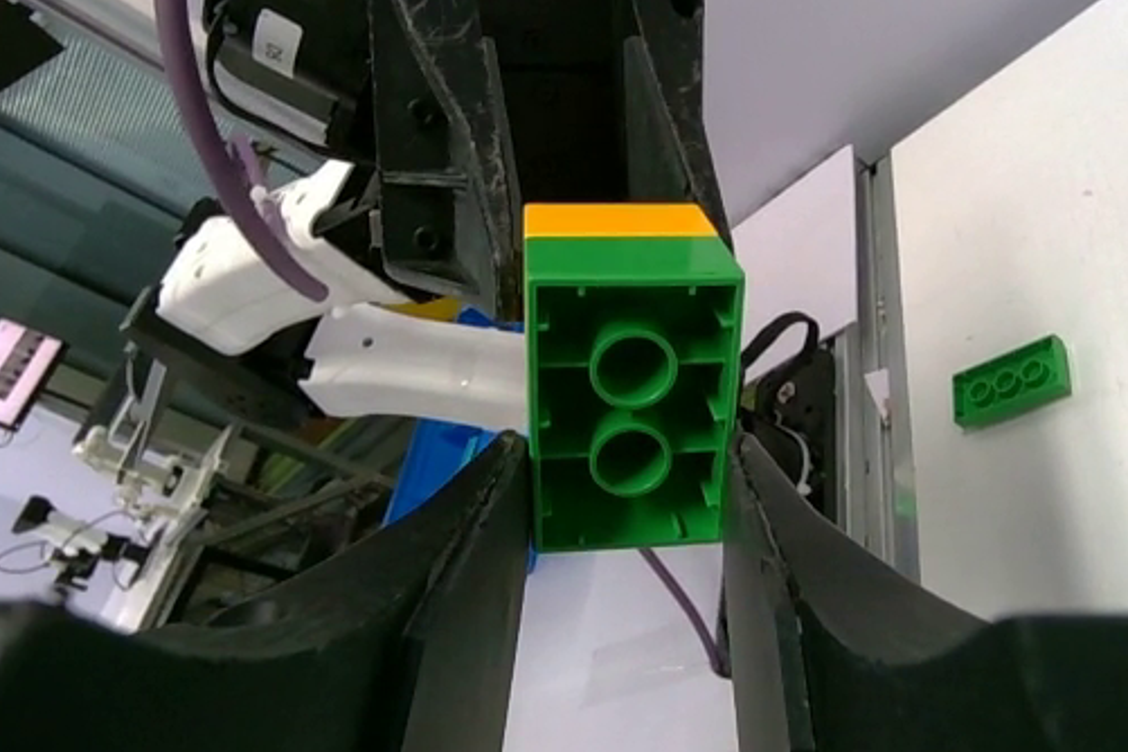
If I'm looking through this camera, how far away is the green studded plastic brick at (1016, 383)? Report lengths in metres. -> 0.465
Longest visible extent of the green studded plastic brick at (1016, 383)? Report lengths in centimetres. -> 6.7
